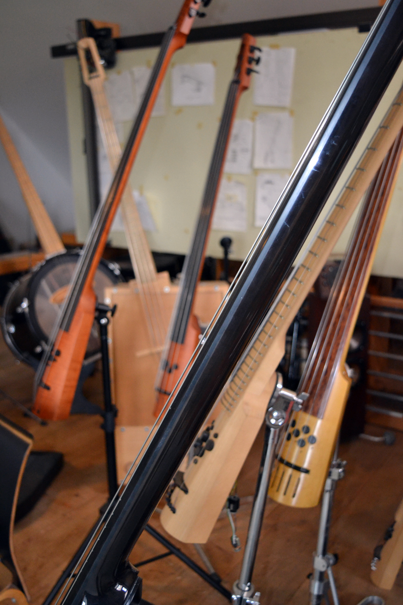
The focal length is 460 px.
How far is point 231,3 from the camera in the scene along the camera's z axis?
7.89ft

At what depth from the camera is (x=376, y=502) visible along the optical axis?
1723 mm

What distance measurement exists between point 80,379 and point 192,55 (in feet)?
5.69

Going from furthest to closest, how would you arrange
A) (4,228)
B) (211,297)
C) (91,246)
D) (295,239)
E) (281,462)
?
(4,228)
(211,297)
(91,246)
(281,462)
(295,239)

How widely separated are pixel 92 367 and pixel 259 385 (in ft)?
5.44

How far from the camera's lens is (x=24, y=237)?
404cm

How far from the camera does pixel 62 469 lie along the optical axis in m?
1.95

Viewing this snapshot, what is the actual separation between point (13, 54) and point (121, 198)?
1.83 meters

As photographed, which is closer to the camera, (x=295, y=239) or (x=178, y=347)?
(x=295, y=239)

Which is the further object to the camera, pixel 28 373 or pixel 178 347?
pixel 28 373

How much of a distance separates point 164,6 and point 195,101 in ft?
2.03

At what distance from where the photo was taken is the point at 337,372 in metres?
0.95

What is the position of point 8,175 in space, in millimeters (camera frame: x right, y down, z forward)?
(-1513, -992, 3594)

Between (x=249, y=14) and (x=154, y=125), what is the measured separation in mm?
745

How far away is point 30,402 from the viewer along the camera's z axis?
8.29ft

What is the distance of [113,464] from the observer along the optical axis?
150 cm

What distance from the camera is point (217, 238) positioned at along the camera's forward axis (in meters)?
2.51

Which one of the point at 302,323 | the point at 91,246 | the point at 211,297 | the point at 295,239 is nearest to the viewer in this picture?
the point at 295,239

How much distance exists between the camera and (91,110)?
277 cm

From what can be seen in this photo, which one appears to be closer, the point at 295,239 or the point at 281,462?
the point at 295,239

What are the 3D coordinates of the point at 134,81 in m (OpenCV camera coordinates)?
(-0.38, -1.24, 2.59)

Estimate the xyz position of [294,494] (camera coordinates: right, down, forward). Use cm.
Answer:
(19, 40, 95)

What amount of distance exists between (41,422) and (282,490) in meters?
1.65
